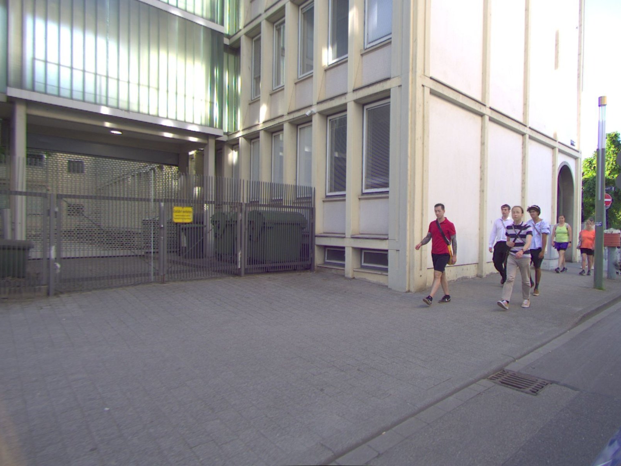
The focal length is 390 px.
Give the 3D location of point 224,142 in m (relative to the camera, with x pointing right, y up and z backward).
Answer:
(-3.07, 3.12, -13.97)

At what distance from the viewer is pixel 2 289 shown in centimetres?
605

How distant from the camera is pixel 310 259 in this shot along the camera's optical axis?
9.87 m

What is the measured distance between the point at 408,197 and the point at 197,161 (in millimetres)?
10670

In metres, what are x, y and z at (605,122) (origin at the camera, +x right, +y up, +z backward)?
(7.04, 2.54, -8.83)

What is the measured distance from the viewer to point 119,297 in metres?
6.33

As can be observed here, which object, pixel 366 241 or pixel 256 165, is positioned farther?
pixel 256 165

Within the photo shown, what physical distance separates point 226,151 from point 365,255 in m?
7.35

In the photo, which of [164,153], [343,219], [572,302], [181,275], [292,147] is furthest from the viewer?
[164,153]

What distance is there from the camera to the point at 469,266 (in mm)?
9482

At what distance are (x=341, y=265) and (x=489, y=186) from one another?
178 inches

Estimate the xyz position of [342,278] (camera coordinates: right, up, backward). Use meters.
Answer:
(0.76, -1.01, -8.94)

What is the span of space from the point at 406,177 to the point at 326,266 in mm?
3209

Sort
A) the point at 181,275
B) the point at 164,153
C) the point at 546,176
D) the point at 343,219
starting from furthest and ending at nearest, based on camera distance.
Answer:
the point at 164,153 > the point at 546,176 > the point at 343,219 > the point at 181,275

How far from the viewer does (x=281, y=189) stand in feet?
30.0

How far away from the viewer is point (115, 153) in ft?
44.8

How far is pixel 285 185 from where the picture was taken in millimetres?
10891

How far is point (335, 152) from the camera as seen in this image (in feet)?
39.6

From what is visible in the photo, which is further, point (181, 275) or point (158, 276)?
point (181, 275)

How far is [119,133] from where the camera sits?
13381 mm

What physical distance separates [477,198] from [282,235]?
503cm

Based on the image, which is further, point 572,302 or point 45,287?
point 572,302

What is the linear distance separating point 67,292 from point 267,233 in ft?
13.2
